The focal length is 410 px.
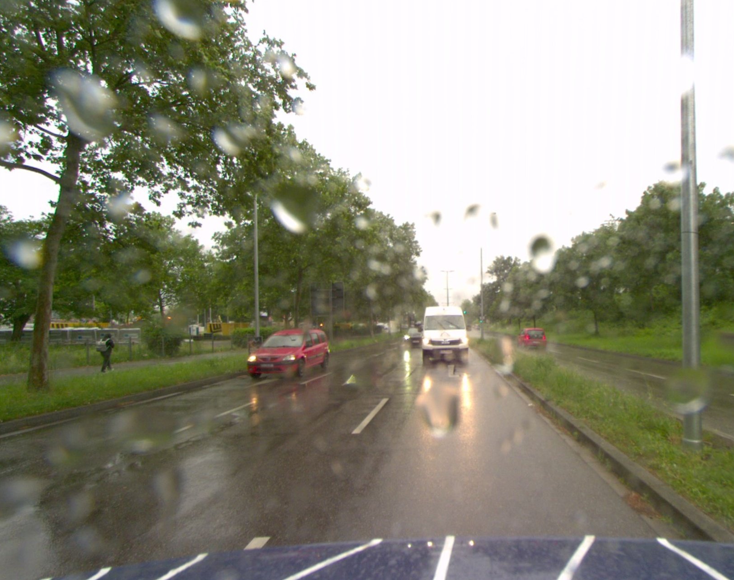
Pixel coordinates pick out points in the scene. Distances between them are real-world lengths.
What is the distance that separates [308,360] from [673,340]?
978 inches

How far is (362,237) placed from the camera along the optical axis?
23.9m

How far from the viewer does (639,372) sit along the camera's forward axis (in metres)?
13.2

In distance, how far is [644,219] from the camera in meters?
21.2

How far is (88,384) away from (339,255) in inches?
578

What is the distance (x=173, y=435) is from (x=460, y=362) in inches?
480

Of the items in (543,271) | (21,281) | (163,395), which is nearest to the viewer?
(163,395)

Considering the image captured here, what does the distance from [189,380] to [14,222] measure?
21.1 m

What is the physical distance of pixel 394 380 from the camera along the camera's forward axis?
42.7 feet

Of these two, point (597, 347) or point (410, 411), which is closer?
point (410, 411)

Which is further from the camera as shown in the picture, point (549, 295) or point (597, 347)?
point (549, 295)

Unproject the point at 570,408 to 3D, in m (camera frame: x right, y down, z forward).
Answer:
(3.50, 2.02, 6.39)

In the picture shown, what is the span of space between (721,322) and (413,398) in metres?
27.9

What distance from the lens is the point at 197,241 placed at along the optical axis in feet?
158

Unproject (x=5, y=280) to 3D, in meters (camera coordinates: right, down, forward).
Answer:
(-18.53, -0.24, 26.54)

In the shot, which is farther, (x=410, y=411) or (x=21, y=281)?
(x=21, y=281)

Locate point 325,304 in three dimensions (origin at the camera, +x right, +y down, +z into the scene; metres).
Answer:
(-2.78, 1.26, 33.67)

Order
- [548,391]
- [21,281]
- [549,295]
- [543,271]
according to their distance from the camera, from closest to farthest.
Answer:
1. [548,391]
2. [21,281]
3. [549,295]
4. [543,271]

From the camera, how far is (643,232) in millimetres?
21331

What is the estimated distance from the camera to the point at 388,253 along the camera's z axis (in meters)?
48.2

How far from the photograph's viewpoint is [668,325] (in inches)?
1202

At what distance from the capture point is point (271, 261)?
79.9 feet

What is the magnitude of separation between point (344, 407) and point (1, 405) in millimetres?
6812
